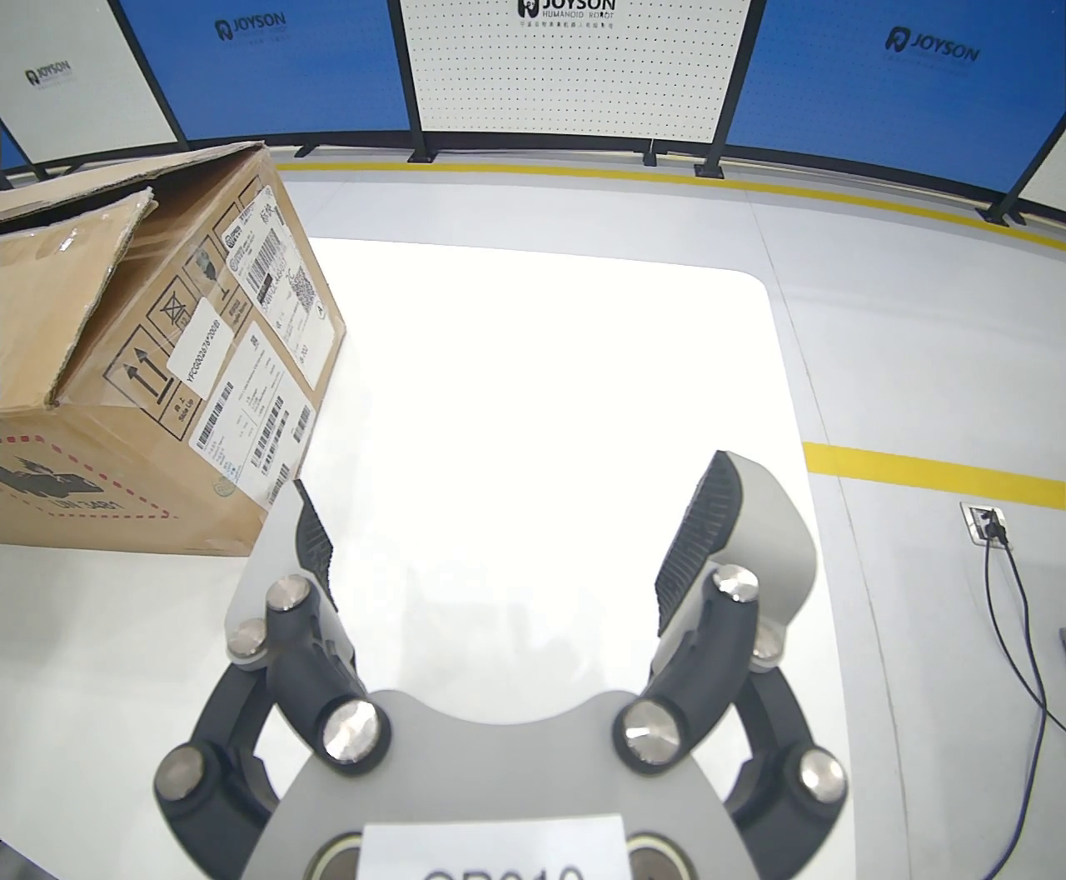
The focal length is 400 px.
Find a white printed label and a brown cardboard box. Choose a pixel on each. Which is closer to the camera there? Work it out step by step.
White printed label: pixel (264, 261), depth ≈ 25.6 cm
Brown cardboard box: pixel (171, 328), depth ≈ 18.7 cm
Compare the depths: 18.7 < 25.6
Answer: brown cardboard box
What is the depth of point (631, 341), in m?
0.38
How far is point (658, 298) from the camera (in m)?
0.41
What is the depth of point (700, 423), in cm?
32.3
